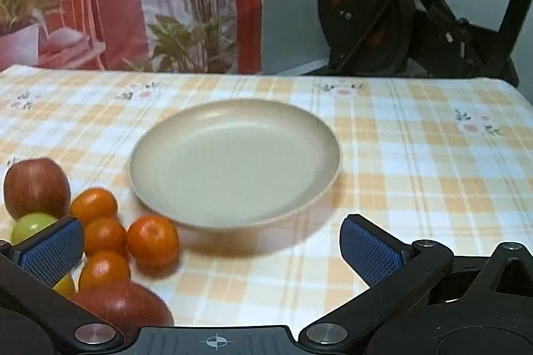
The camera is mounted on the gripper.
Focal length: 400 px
- Check whether the width of the cream plate is under 3 in. Reply YES or NO.
- NO.
- In the actual world, the brown fruit at (35, 184) is how far from the cream plate at (225, 163)? No need to be exact.
- 7 in.
- From this vantage point, how far off is the cream plate? No need to be exact.
- 15 in.
